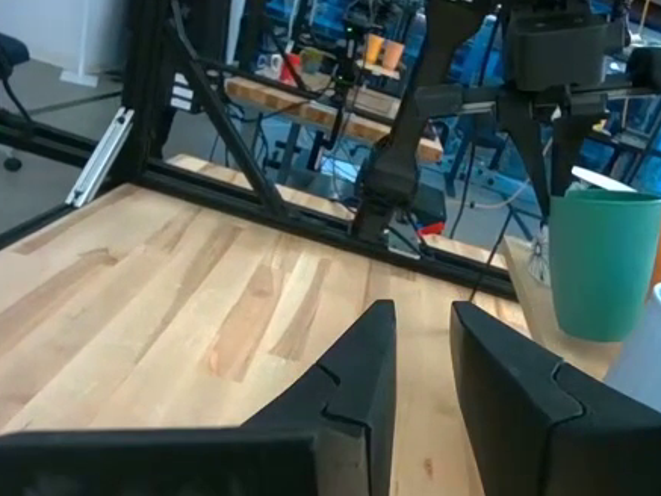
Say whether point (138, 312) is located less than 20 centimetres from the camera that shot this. no
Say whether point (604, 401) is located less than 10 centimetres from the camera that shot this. yes
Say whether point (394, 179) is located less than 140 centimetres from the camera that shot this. yes
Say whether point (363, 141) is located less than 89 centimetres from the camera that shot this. no
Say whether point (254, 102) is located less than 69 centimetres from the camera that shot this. no
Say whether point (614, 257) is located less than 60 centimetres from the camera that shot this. yes
